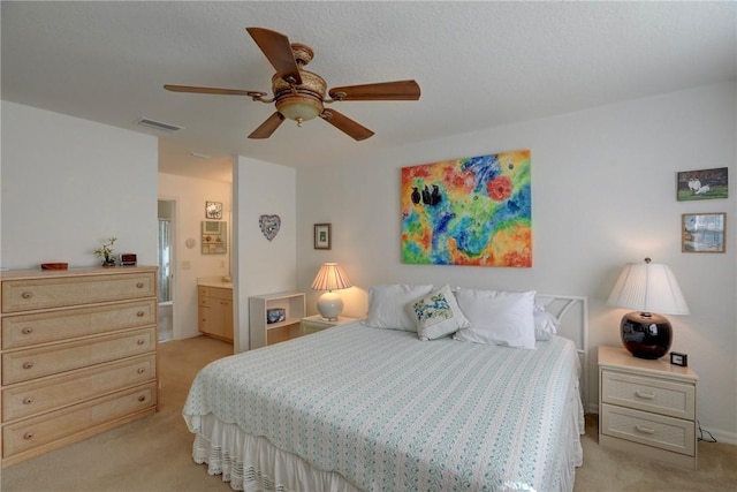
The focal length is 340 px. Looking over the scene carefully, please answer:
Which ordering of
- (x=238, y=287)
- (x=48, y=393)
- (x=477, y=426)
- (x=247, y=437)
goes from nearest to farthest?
(x=477, y=426) < (x=247, y=437) < (x=48, y=393) < (x=238, y=287)

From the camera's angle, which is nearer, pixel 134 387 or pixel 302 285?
pixel 134 387

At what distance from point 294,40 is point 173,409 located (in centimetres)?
299

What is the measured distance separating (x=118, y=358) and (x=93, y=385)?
22 centimetres

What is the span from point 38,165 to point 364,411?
9.93 feet

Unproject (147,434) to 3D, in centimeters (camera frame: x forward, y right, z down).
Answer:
(247, -162, 139)

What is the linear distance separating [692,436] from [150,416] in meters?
3.82

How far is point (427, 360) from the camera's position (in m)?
2.16

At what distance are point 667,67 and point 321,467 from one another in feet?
9.73

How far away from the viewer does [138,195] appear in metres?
3.09

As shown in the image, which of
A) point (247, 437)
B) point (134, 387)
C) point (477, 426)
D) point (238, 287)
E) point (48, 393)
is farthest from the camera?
point (238, 287)

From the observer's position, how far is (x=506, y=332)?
2.45m

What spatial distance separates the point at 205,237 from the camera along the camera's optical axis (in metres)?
5.33

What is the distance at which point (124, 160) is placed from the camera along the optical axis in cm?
301

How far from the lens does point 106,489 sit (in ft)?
6.22

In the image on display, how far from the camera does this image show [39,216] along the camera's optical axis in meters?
2.55

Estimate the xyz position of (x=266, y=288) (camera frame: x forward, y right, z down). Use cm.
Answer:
(416, -127, 53)

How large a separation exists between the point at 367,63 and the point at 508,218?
5.92 ft

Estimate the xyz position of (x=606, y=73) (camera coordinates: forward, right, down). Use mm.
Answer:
(2121, 1505, -1094)

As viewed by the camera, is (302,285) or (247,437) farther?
(302,285)

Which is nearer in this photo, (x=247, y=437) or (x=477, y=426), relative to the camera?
(x=477, y=426)

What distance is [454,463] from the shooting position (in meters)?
1.16

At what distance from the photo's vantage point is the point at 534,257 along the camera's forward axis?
114 inches
